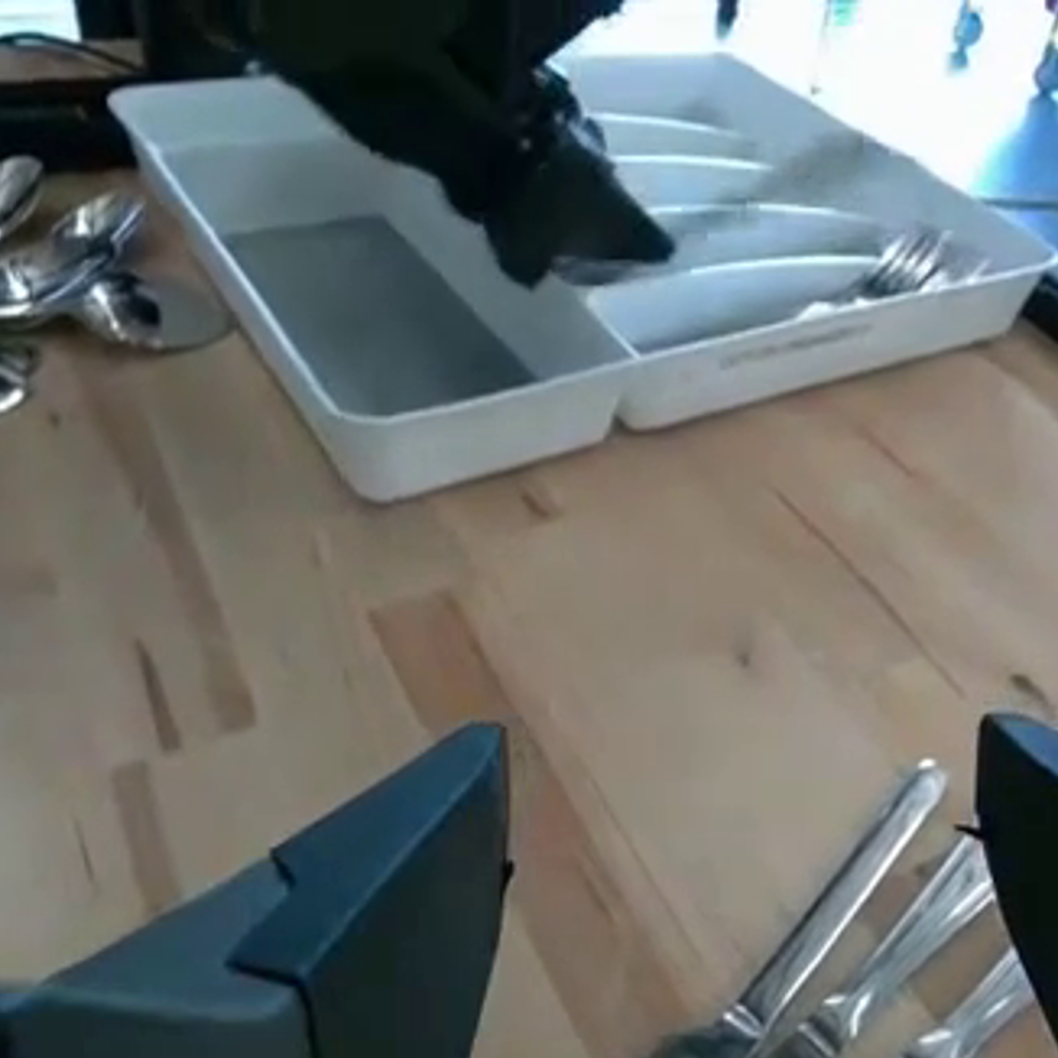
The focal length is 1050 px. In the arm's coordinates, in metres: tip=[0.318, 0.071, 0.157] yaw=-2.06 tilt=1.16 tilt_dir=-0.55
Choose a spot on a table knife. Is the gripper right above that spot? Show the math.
Table knife: pixel (962, 1036)
Spot straight below the gripper: below the image
Error right in the image: about 0.095 m
Error up in the image: about 0.049 m
Image right, in the arm's axes = (cos(yaw), sin(yaw)) = (cos(-2.06), sin(-2.06)) = (-0.470, -0.883)
Image up, in the arm's axes = (-sin(yaw), cos(yaw)) = (0.883, -0.470)
Move = error right * image right + error up * image up = 0.095 * (-0.470, -0.883) + 0.049 * (0.883, -0.470) = (-0.001, -0.107) m
Goal = tip + move = (0.318, 0.071) + (-0.001, -0.107) = (0.317, -0.036) m
Length of the move = sqrt((-0.001)^2 + (-0.107)^2) = 0.107 m
Lined up (within 0.02 m)? 0.107 >= 0.02, so no
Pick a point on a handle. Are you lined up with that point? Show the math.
Handle: pixel (767, 1001)
Spot straight below the gripper: below the image
Error right in the image: about 0.043 m
Error up in the image: about 0.056 m
Image right, in the arm's axes = (cos(yaw), sin(yaw)) = (cos(-2.06), sin(-2.06)) = (-0.470, -0.883)
Image up, in the arm's axes = (-sin(yaw), cos(yaw)) = (0.883, -0.470)
Move = error right * image right + error up * image up = 0.043 * (-0.470, -0.883) + 0.056 * (0.883, -0.470) = (0.029, -0.064) m
Goal = tip + move = (0.318, 0.071) + (0.029, -0.064) = (0.347, 0.007) m
Length of the move = sqrt(0.029^2 + (-0.064)^2) = 0.070 m
Lined up (within 0.02 m)? 0.070 >= 0.02, so no
